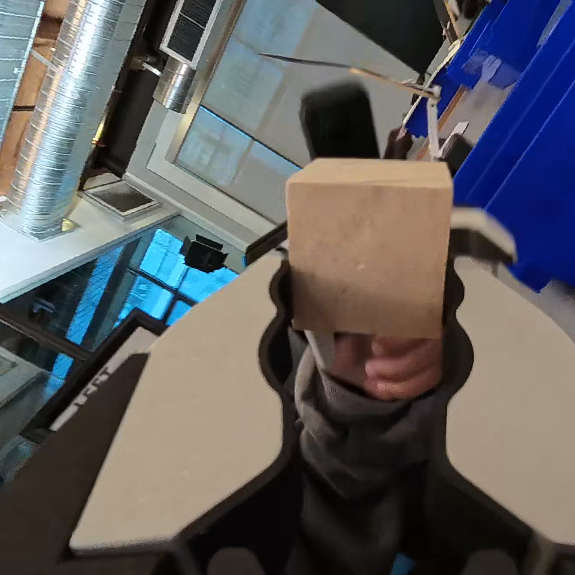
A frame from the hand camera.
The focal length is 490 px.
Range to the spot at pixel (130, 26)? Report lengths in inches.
138.9
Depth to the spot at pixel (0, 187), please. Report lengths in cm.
408.9
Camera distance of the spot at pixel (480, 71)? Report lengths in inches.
39.6
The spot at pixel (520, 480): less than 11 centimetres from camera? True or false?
true
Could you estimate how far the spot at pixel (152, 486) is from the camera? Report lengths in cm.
7.2
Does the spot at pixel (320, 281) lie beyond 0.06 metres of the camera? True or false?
true
